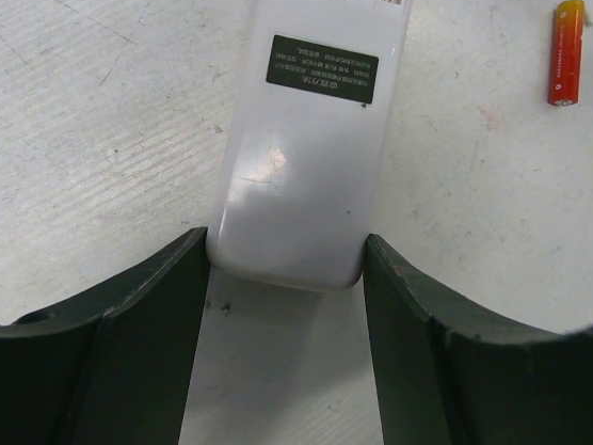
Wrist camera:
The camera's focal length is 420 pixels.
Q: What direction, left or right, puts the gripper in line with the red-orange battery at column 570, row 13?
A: Right, as far as I can tell.
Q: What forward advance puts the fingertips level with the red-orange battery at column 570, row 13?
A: About 3.5 inches, forward only.
